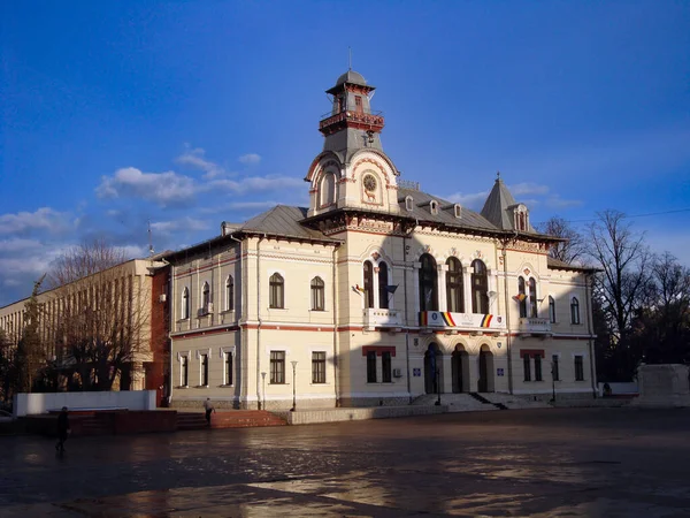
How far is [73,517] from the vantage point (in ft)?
37.8

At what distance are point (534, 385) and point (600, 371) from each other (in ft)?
74.0

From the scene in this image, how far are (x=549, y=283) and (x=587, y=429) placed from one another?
91.8 feet

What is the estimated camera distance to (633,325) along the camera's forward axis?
68125mm

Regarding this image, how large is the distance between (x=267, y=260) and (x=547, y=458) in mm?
26144

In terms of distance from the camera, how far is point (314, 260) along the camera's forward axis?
44.0 m

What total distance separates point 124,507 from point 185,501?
993mm

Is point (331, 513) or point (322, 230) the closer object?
point (331, 513)

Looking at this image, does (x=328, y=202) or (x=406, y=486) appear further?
(x=328, y=202)

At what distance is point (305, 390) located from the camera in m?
42.4

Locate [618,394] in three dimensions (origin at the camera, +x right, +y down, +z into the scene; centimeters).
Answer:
(2231, 1104, 6350)

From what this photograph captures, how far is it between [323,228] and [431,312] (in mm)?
8148

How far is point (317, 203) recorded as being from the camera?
4672 cm

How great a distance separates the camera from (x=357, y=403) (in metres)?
43.1

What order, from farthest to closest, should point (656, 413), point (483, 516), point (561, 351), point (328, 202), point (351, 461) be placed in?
point (561, 351) > point (328, 202) > point (656, 413) > point (351, 461) > point (483, 516)

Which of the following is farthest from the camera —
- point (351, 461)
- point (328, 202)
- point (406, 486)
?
point (328, 202)

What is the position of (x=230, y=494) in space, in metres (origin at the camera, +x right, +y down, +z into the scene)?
(-2.00, 4.10, 13.56)

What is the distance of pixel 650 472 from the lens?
49.8ft

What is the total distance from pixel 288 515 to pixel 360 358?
32.3m

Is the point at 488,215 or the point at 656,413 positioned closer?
the point at 656,413

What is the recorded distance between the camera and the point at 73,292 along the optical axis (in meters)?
47.6

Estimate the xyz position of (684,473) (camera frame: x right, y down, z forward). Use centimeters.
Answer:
(653, 412, 1495)

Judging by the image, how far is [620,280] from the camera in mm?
68625
